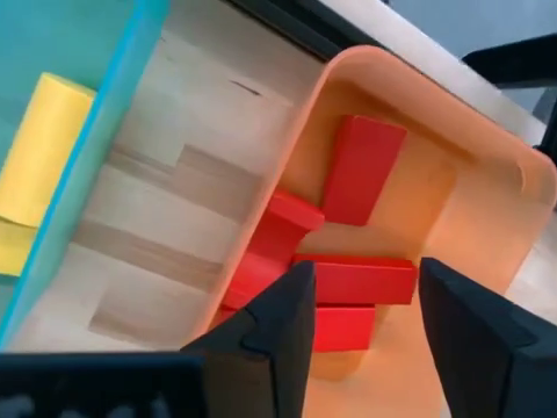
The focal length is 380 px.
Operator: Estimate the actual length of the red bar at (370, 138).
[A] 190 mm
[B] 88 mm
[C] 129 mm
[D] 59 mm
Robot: D
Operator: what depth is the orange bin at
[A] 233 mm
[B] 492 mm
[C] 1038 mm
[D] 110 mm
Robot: A
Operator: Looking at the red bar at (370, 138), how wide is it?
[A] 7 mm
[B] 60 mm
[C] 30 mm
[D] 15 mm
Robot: C
